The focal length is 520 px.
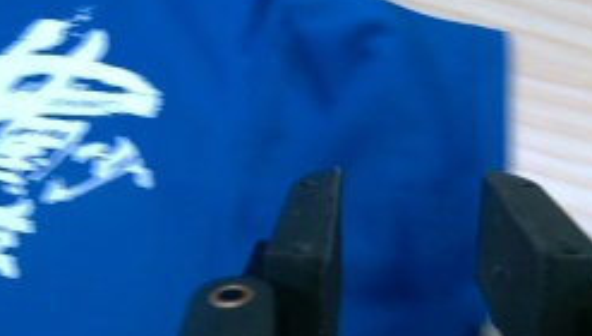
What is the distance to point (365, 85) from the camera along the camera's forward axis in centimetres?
16.2

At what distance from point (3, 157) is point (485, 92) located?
0.485 feet

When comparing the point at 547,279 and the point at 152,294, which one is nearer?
the point at 547,279

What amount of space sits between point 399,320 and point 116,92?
0.113 meters

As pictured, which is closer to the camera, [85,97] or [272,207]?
[272,207]

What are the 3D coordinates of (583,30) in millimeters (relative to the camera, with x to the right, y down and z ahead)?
(96, -46, 164)

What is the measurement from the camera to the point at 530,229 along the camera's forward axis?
0.239ft

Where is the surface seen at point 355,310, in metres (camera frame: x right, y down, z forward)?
(0.016, 0.036, 0.131)

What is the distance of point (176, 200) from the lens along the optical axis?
0.502 ft

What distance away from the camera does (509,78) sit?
0.158 meters

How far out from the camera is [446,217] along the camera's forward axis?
0.442ft

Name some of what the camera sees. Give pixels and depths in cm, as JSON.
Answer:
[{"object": "T-shirt", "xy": [423, 250], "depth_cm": 13.3}]

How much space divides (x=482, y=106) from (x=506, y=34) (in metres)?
0.031

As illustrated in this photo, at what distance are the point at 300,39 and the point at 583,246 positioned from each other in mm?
126

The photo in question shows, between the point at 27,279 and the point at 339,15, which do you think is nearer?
the point at 27,279

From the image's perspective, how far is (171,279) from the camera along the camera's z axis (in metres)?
0.142

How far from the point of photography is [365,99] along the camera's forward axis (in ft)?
0.522

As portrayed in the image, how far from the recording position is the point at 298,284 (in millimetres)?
72
